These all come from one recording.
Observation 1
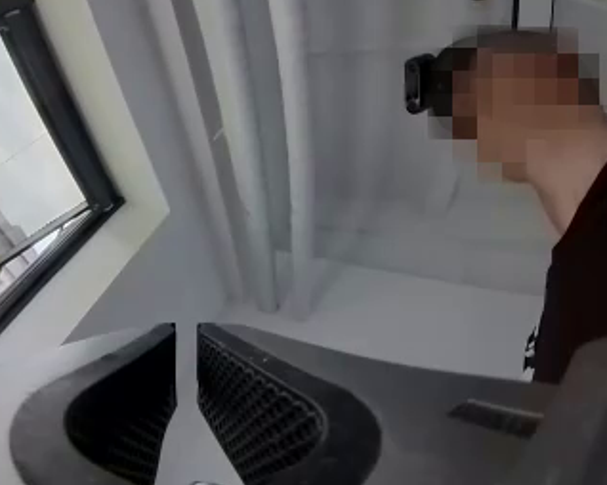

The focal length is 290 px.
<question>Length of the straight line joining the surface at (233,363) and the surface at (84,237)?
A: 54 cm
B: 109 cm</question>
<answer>B</answer>
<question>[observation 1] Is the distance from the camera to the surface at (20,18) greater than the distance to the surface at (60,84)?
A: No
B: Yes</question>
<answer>A</answer>
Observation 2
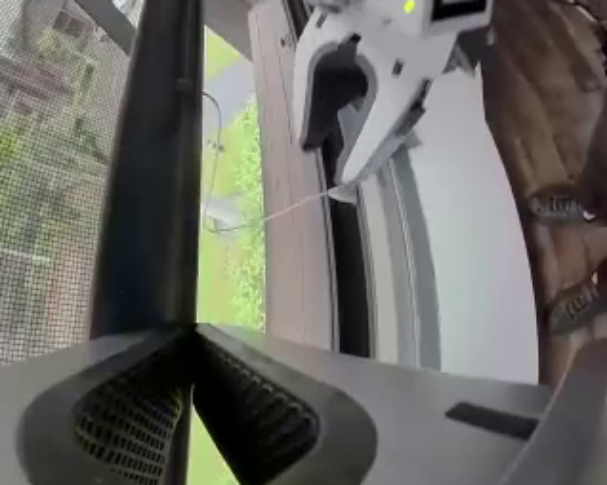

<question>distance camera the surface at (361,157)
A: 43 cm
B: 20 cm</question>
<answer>B</answer>
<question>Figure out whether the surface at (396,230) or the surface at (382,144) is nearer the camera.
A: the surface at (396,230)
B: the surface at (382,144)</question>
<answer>B</answer>
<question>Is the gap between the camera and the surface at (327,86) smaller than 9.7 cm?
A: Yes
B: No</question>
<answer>B</answer>
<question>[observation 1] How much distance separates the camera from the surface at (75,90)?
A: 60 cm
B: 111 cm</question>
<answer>A</answer>
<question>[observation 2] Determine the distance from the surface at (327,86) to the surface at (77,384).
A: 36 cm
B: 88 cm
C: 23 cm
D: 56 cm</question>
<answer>C</answer>
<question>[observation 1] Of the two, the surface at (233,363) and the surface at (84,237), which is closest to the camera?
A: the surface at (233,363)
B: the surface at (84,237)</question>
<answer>A</answer>
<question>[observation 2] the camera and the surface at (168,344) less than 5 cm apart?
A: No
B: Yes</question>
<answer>A</answer>
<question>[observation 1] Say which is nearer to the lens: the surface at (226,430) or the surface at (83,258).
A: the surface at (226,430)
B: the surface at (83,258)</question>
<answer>A</answer>
